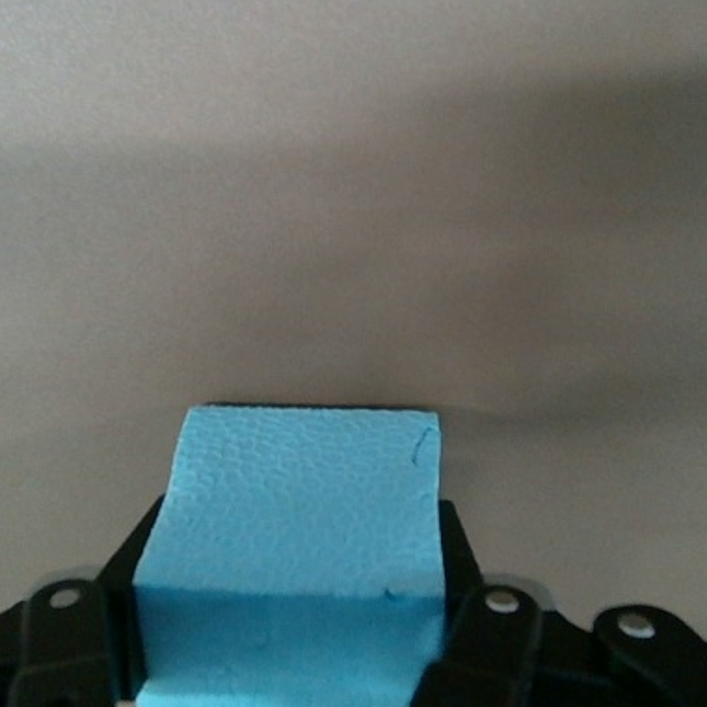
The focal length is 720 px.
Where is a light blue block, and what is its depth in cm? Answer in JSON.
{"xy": [289, 581], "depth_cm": 12.0}
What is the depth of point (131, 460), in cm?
17.4
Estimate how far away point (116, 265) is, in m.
0.158
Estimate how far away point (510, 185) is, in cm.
15.1
